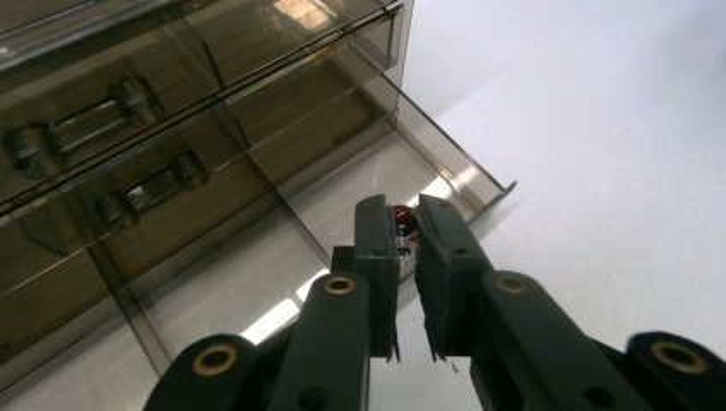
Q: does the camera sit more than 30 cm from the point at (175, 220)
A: nope
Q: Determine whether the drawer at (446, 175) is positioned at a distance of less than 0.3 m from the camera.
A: yep
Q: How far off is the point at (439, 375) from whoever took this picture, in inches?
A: Its depth is about 5.9 in.
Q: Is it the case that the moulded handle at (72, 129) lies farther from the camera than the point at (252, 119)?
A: nope
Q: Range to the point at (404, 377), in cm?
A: Maybe 14.8 cm.
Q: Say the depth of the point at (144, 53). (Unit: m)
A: 0.093 m or so.
